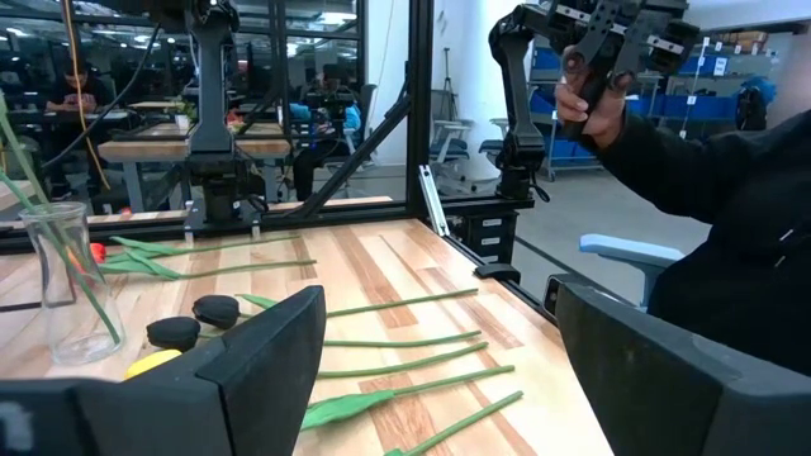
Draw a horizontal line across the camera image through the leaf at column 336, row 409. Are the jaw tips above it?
Yes.

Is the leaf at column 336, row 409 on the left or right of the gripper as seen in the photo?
That's left.

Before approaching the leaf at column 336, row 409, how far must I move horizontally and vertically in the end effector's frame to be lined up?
Shift 7.2cm left and 20.1cm down.

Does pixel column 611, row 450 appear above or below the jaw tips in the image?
Pixel column 611, row 450 appears below the jaw tips in the image.

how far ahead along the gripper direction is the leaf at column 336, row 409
17.5cm more.

